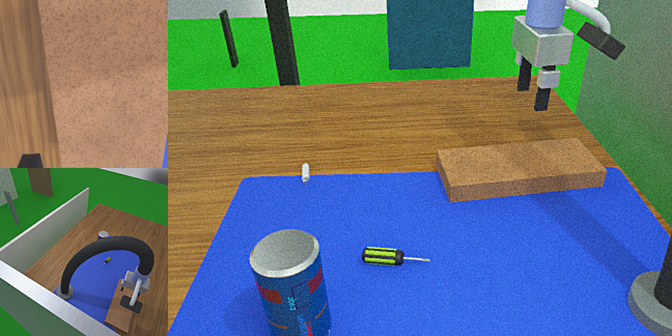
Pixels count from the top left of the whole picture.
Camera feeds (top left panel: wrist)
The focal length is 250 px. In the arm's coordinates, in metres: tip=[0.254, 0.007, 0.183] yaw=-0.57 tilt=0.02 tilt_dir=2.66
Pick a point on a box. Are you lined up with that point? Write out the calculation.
Box: pixel (112, 76)
Spot straight below the gripper: (117, 55)
Offset right in the picture ~ -0.004 m
Offset up in the picture ~ -0.019 m
Picture right, in the arm's axes = (cos(yaw), sin(yaw)) = (cos(-0.57), sin(-0.57)) = (0.842, -0.540)
Picture up, in the arm's axes = (-sin(yaw), cos(yaw)) = (0.540, 0.842)
Move = offset right * picture right + offset up * picture up = -0.004 * (0.842, -0.540) + (-0.019) * (0.540, 0.842) = (-0.014, -0.014) m
New position = tip + move = (0.254, 0.007) + (-0.014, -0.014) = (0.240, -0.007) m
Distance to move = sqrt((-0.014)**2 + (-0.014)**2) = 0.01980 m
Lined up (within 0.02 m)? 0.01980 < 0.02, so yes
